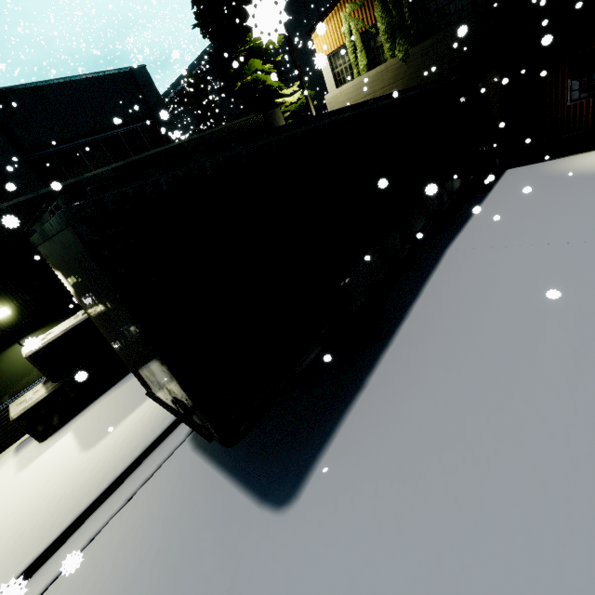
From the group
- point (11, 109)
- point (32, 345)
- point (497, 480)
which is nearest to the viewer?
point (32, 345)

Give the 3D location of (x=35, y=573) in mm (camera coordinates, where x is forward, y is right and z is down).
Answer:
(4496, -3955, 4166)

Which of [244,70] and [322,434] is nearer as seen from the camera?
[322,434]

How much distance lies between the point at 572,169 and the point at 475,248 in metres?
6.35

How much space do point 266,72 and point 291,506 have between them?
63.0 feet

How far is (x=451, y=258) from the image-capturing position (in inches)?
290

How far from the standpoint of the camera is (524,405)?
3.83 metres

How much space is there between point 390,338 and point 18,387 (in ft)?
30.8

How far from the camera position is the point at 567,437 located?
337 cm

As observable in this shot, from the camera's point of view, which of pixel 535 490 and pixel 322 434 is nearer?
pixel 535 490

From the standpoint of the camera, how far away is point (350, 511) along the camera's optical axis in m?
3.59

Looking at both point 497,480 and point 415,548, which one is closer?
point 415,548

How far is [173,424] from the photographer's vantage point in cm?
593

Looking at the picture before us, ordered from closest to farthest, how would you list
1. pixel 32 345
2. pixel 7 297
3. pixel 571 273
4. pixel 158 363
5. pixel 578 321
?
pixel 32 345 → pixel 158 363 → pixel 578 321 → pixel 571 273 → pixel 7 297

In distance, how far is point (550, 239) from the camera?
6.50 m

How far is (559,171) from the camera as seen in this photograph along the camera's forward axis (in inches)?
405

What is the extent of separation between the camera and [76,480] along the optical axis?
5578 millimetres

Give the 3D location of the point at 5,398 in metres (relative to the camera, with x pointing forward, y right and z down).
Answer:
(7.56, -7.43, 2.56)

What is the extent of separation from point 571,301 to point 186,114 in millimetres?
52469

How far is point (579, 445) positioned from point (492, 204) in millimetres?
8483

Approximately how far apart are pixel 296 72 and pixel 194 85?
29.3m

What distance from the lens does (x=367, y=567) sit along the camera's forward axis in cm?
311

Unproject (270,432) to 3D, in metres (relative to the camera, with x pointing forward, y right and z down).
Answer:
(5.06, -0.47, 2.30)
